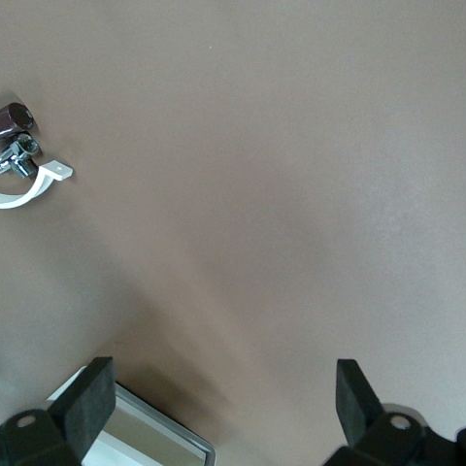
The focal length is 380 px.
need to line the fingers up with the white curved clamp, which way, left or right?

Going by the photo, left.

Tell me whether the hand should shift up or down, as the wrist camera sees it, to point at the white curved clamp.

That's a move up.

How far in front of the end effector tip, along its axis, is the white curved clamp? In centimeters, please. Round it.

25 centimeters from the fingertips.

